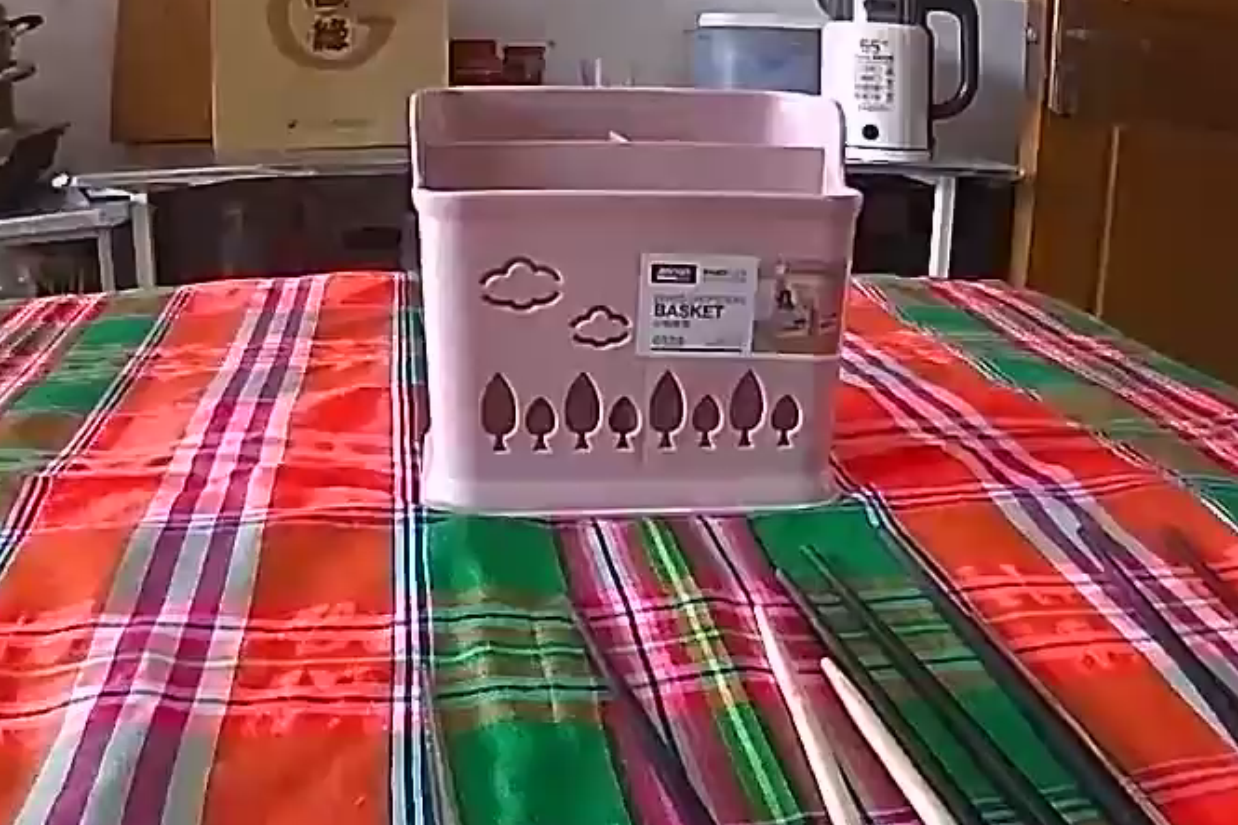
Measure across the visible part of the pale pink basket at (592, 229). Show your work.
Physical span ≈ 13.7 cm
Edge pixels: (425, 301), (842, 301)
Span in the image = 842 − 425 = 417 px
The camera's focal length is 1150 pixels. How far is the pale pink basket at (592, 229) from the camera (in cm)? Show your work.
Depth = focal length × physical span / span in the image = 1150 × 13.7 / 417 = 37.8 cm
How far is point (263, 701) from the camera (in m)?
0.279
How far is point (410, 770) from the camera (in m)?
0.256
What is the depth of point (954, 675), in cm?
29.1
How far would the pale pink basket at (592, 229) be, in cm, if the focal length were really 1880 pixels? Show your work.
Depth = focal length × physical span / span in the image = 1880 × 13.7 / 417 = 61.8 cm
